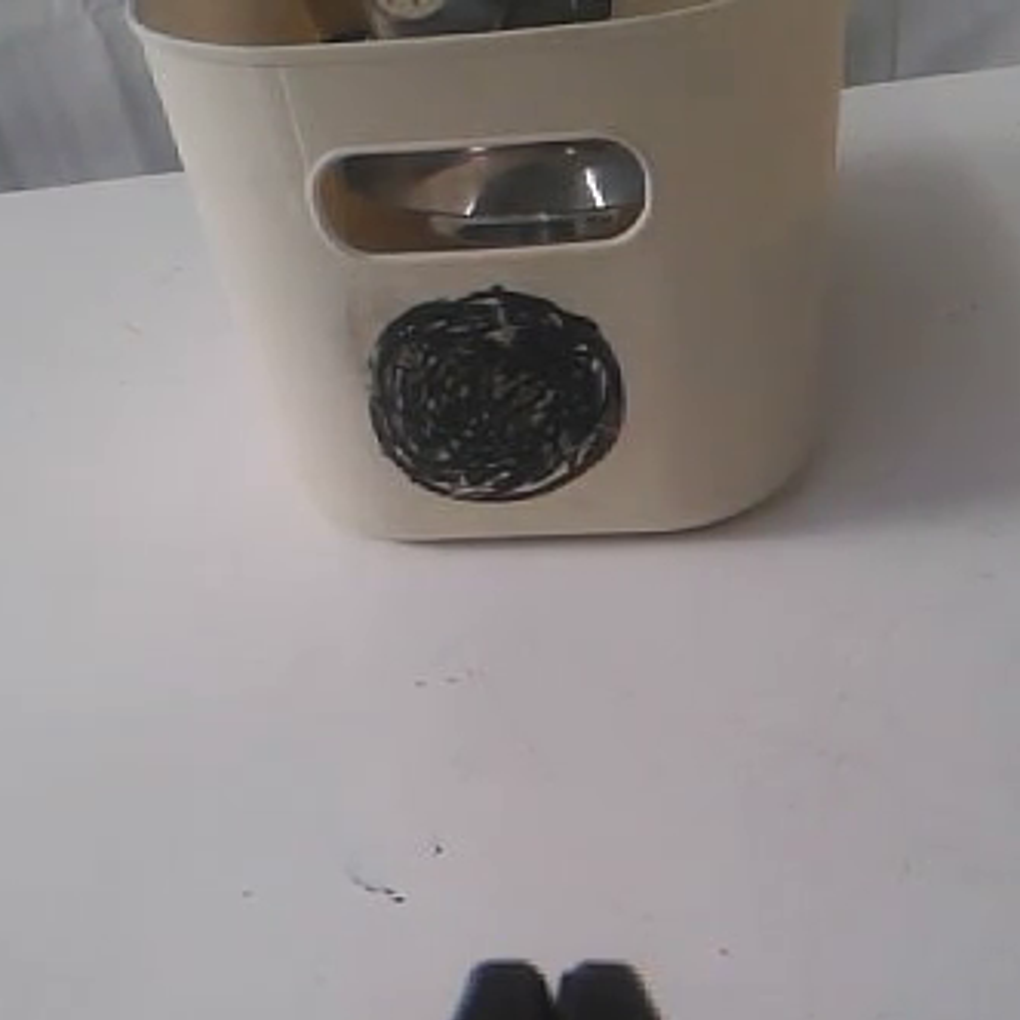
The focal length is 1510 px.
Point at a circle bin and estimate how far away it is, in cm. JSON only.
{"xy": [520, 259], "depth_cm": 36.3}
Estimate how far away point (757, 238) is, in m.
0.365
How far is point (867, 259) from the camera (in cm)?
54.5
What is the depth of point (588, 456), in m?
0.402
